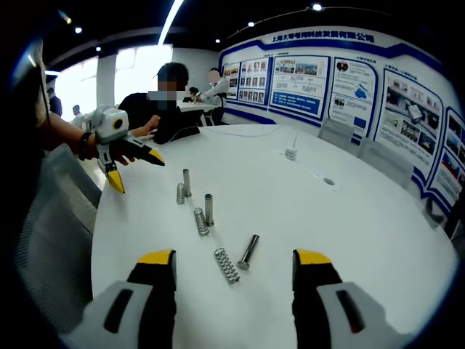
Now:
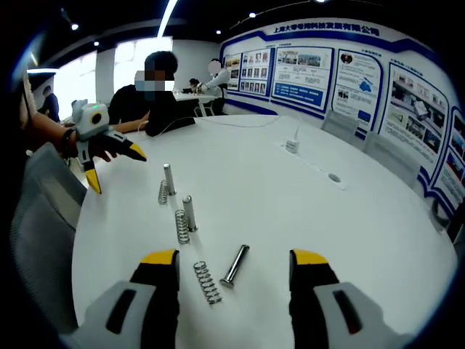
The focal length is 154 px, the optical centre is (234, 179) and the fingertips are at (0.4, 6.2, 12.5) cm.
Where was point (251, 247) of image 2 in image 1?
[260, 237]
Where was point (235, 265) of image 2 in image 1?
[248, 250]
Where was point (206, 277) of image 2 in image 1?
[226, 261]
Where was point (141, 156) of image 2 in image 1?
[159, 161]
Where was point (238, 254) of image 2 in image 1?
[251, 242]
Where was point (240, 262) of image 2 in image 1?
[252, 248]
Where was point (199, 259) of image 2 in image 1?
[218, 247]
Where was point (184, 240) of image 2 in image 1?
[204, 233]
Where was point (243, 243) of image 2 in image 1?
[254, 233]
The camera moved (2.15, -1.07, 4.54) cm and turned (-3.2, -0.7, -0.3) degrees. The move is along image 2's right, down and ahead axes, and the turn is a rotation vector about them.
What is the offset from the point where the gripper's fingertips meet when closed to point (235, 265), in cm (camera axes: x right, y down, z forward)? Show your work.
Same point in image 1: (248, 250)
Lens distortion: too large to triangulate
Estimated depth ≈ 15.5 cm
Right of the camera ≈ 0.0 cm
Down from the camera ≈ 9.8 cm
From the fingertips = (right, down, depth) - fingertips = (0.0, 9.8, 15.5) - (0.4, 6.2, 12.5) = (-0.4, 3.6, 3.0) cm
Between the fingers? no
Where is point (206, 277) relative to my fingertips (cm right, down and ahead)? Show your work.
Same point in image 1: (226, 261)
Lens distortion: too large to triangulate
Estimated depth ≈ 14.9 cm
Right of the camera ≈ -3.2 cm
Down from the camera ≈ 11.3 cm
From the fingertips = (right, down, depth) - fingertips = (-3.2, 11.3, 14.9) - (0.4, 6.2, 12.5) = (-3.6, 5.1, 2.4) cm
Between the fingers? no
